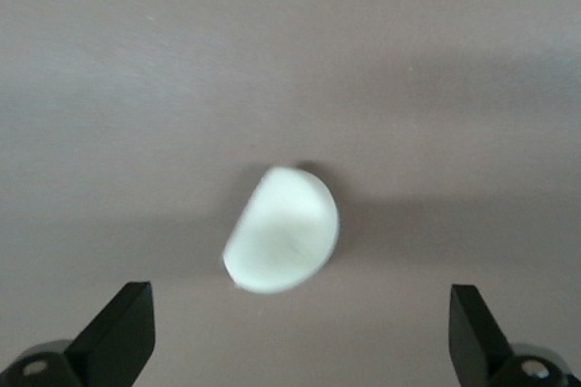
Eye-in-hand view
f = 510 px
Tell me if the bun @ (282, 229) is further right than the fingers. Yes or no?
No.
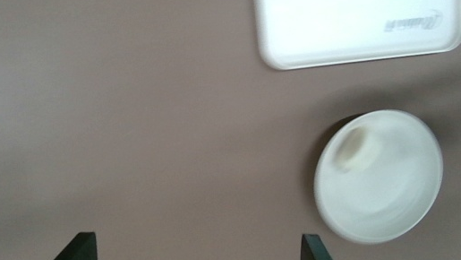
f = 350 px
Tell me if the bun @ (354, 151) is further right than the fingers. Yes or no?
Yes.
